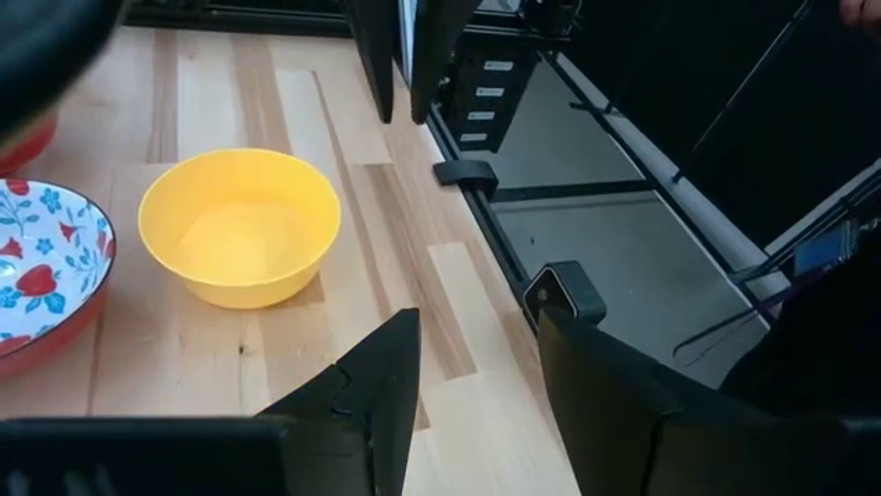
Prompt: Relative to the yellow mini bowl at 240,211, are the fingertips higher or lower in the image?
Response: In the image, the fingertips appear lower than the yellow mini bowl at 240,211.

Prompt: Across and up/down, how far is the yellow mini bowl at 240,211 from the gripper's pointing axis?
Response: It's 0.164 m left and 0.030 m down.

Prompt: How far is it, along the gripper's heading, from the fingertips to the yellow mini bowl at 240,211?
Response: Looks like 0.227 m.

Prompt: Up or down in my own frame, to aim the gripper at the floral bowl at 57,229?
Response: Move down.

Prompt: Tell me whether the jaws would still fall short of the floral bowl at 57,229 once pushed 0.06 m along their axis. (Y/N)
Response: Y.

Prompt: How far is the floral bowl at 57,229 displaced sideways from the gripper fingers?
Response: Around 0.239 m left.

